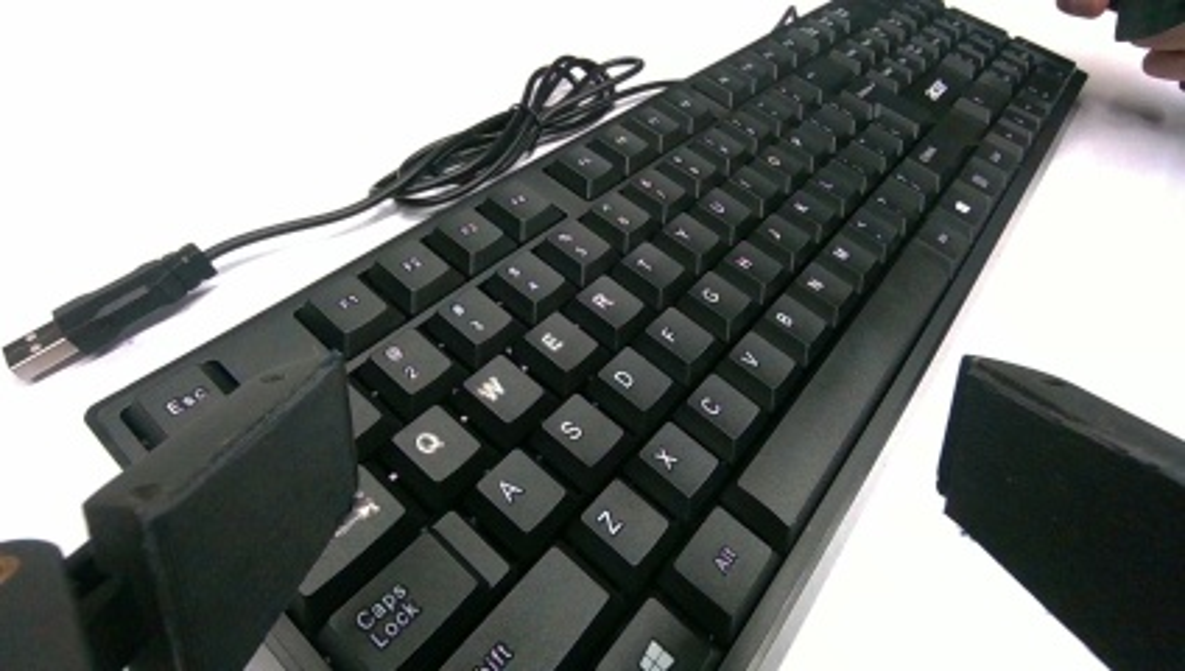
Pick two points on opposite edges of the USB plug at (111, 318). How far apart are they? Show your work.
Physical span: about 1.2 cm
Edges: (98, 291), (120, 336)
Span in the image = sqrt((120 - 98)^2 + (336 - 291)^2) = 50 px
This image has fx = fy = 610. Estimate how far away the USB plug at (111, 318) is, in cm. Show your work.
Depth = focal length * physical span / span in the image = 610 * 1.2 / 50 = 14.6 cm
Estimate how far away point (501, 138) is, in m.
0.21
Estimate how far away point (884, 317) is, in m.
0.17
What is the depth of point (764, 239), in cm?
18.3
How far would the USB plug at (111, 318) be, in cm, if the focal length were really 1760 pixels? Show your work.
Depth = focal length * physical span / span in the image = 1760 * 1.2 / 50 = 42.2 cm
